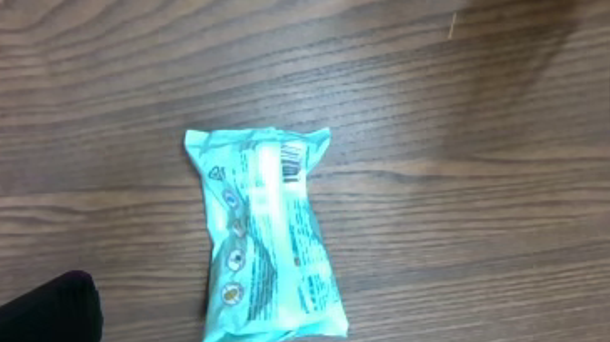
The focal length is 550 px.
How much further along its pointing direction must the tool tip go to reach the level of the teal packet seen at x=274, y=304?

approximately 0.155 metres

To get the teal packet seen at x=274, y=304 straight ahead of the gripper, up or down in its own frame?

down

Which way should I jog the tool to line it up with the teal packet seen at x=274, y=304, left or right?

left

